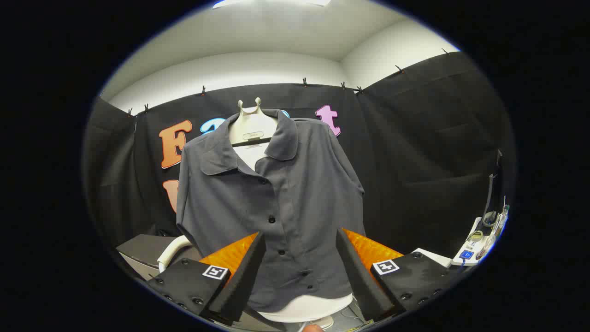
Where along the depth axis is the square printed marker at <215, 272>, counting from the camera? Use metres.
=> approximately 0.059 metres
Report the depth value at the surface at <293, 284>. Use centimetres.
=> approximately 29.7 centimetres
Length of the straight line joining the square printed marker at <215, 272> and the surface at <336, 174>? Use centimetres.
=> approximately 34.9 centimetres
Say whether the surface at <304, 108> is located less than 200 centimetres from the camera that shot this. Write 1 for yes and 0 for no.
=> 1
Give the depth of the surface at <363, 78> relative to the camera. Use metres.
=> approximately 1.265 metres
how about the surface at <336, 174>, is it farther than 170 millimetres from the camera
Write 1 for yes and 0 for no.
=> 1
